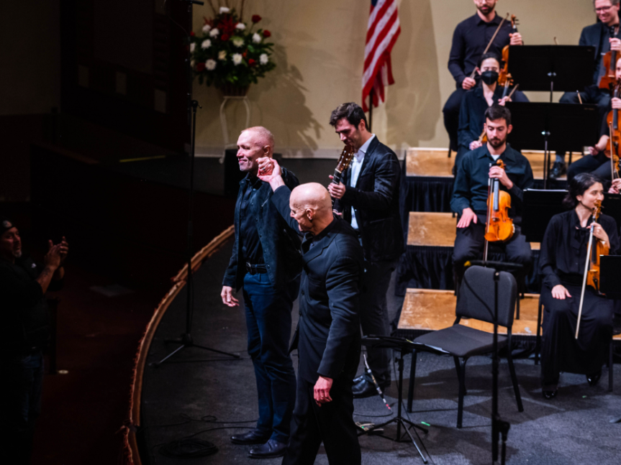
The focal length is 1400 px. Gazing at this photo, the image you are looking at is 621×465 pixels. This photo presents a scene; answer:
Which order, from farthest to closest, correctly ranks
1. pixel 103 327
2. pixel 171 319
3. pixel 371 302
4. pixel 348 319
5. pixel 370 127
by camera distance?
pixel 370 127 → pixel 171 319 → pixel 371 302 → pixel 103 327 → pixel 348 319

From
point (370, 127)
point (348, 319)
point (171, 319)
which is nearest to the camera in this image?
point (348, 319)

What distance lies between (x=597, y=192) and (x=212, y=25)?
841 cm

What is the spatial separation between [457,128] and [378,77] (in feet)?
11.0

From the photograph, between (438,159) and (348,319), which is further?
(438,159)

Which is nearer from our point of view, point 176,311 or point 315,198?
point 315,198

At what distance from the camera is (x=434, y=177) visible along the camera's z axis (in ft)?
40.4

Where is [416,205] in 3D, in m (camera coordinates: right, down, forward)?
(0.96, -0.24, 12.59)

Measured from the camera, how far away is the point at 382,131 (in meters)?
17.7

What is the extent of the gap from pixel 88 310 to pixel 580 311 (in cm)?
369

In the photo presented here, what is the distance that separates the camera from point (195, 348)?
30.8 ft

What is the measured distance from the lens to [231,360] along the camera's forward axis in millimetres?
9047

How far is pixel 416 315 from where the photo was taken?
977 cm

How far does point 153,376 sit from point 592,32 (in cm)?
625

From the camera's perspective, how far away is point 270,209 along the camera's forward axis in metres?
6.45

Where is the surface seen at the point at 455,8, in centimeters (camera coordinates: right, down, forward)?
(174, -269, 1683)

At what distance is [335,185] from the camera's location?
694cm

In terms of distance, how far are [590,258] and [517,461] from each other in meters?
2.26

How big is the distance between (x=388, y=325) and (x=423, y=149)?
8.30 metres

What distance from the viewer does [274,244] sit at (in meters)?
6.45

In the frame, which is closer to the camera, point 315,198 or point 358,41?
point 315,198

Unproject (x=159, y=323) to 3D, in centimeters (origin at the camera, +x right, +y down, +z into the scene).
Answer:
(-108, 65, 1002)

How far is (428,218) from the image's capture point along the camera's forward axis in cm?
1259
